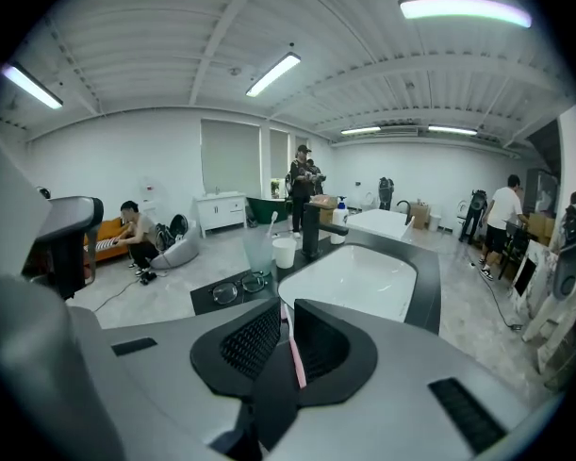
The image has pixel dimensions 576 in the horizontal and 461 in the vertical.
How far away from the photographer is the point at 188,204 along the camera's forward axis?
2610mm

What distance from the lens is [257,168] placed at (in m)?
3.548

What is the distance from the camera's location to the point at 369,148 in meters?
3.923

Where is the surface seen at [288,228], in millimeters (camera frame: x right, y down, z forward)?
(0, -41, 3175)

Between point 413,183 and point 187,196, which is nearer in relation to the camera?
point 187,196

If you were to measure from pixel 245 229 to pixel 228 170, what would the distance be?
4.845ft

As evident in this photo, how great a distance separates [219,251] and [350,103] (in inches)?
163.16

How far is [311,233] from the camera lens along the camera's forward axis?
464mm

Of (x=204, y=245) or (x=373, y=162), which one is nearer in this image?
(x=204, y=245)

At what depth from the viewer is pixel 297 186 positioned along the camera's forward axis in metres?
2.439

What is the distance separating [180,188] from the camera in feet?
7.967

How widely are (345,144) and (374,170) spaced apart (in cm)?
139.8

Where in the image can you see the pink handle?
(293,351)

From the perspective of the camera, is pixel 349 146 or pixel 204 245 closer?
pixel 204 245

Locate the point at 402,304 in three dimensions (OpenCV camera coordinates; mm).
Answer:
(293, 189, 283)

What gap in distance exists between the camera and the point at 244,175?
336.9 centimetres

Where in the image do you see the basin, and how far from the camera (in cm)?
(356,280), 45.7 cm

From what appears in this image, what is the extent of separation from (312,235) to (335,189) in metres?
5.465

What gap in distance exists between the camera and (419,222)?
299.4 centimetres
